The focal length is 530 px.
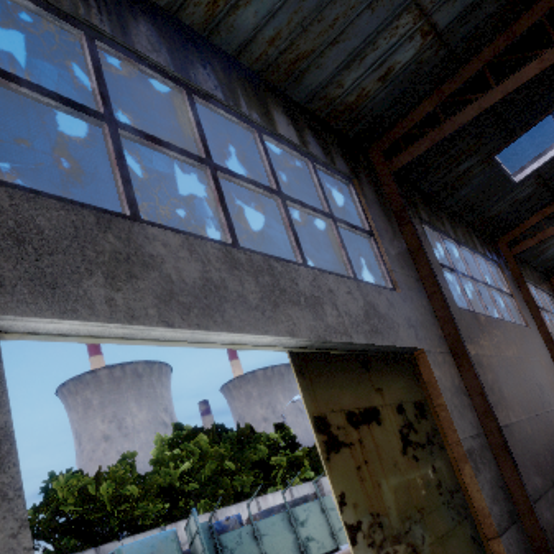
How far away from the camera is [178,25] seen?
6492 mm

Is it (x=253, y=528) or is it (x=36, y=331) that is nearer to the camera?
(x=36, y=331)

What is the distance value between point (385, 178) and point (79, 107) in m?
5.92

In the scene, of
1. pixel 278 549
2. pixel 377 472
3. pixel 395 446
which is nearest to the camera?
pixel 377 472

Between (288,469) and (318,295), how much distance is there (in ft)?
98.3

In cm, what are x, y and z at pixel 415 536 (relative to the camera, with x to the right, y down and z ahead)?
(149, 280, 526)

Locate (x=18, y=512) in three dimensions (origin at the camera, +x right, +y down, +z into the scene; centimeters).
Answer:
(-121, 115, 269)

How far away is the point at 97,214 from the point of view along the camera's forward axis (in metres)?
4.08

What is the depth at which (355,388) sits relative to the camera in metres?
5.86

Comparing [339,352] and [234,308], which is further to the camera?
[339,352]

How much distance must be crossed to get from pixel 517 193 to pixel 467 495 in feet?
31.0

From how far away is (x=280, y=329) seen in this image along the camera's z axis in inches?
196

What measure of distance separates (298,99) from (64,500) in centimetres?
2076

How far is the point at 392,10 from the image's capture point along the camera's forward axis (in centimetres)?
737

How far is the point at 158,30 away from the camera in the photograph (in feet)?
20.0

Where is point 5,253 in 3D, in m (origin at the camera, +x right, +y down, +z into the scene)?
(-1.53, -0.11, 3.40)

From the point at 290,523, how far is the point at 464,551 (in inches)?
609

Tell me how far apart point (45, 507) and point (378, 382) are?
2144 cm

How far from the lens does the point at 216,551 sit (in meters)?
18.7

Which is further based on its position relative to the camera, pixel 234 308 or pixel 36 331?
pixel 234 308

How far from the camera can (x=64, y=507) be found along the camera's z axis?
23.1m

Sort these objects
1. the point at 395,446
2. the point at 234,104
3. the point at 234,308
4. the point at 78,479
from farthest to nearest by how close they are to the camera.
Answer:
the point at 78,479, the point at 234,104, the point at 395,446, the point at 234,308

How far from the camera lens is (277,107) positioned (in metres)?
7.51
